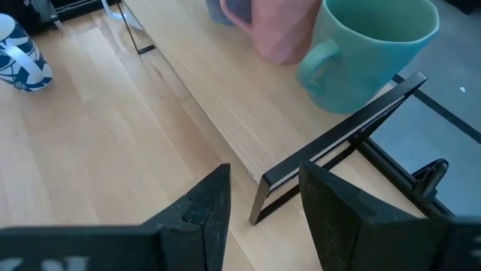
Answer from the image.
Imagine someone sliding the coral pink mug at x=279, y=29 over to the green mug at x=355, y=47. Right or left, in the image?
right
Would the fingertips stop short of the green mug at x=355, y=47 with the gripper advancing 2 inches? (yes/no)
yes
